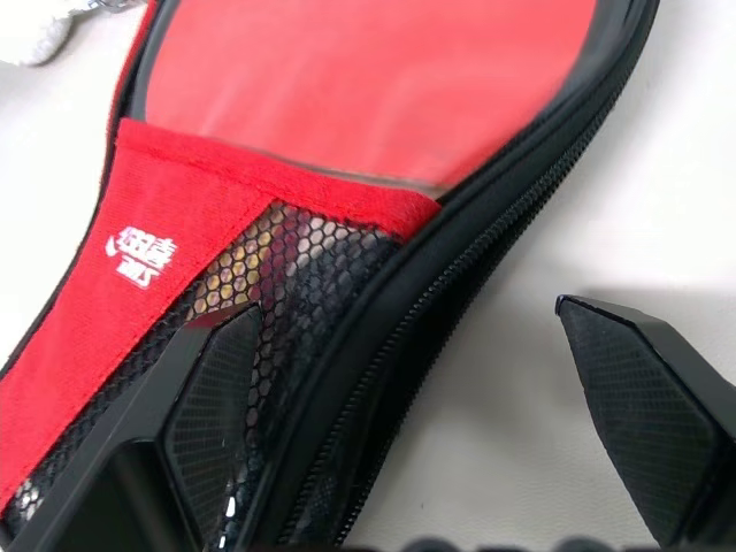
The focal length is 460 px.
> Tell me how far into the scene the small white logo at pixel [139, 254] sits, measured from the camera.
13.7 cm
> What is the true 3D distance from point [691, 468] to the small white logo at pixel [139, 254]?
14.0 cm
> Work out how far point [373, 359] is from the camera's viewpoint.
9.4 cm
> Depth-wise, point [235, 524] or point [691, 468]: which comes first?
point [691, 468]
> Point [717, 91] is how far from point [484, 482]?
11.2 cm
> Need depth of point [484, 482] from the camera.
10.6 cm
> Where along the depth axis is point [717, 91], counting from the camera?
11.2 cm
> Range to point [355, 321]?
9.8 cm
